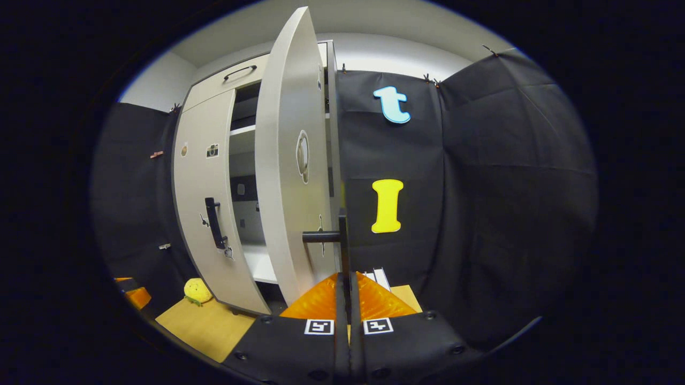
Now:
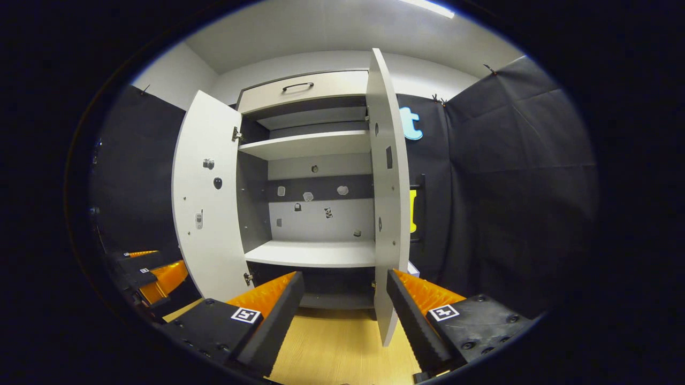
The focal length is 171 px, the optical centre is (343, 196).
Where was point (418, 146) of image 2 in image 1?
[405, 131]
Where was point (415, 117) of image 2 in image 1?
[402, 98]
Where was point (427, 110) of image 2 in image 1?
[417, 90]
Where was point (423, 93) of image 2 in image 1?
[413, 73]
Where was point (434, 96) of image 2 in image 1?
[426, 76]
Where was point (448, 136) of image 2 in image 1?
[440, 119]
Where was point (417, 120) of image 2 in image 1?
[404, 100]
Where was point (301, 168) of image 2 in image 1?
hidden
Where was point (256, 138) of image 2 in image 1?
hidden
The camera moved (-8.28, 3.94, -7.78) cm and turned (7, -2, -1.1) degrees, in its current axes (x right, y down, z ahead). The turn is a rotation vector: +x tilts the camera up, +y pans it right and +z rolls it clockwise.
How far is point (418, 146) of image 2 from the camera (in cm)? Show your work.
In image 1: (405, 131)
Lens distortion: too large to triangulate
Estimated depth ≈ 96.0 cm
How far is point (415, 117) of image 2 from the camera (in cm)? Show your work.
In image 1: (402, 98)
Lens distortion: too large to triangulate
Estimated depth ≈ 95.0 cm
